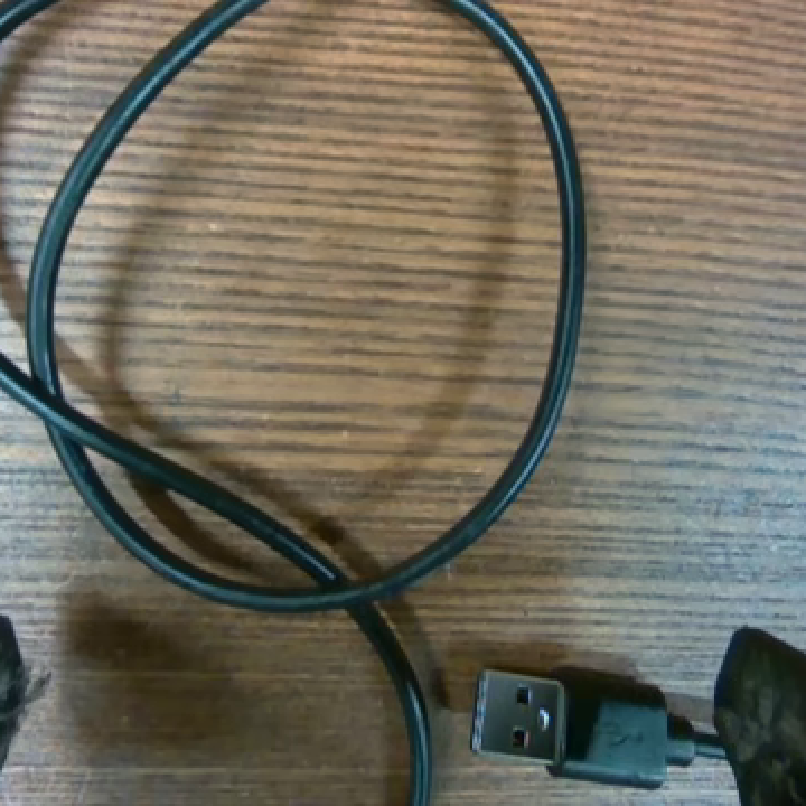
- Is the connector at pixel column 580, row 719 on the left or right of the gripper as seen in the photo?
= right
